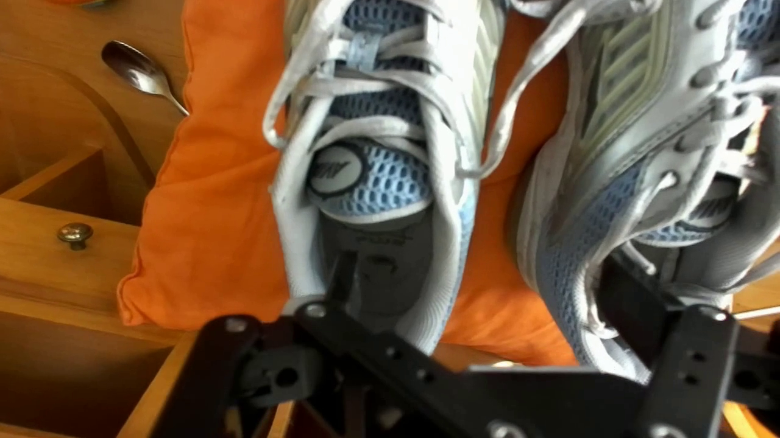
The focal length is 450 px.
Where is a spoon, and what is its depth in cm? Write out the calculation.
Pixel: (131, 64)
Edge pixels: (139, 89), (158, 65)
Size in pixels = √((158 − 139)² + (89 − 65)²) = 31 px
Actual size ≈ 3.2 cm
Distance from the camera = focal length × actual size / size in pixels = 450 × 3.2 / 31 = 46.5 cm
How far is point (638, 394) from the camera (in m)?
0.08
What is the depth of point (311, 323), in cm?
11.0
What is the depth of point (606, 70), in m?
0.16
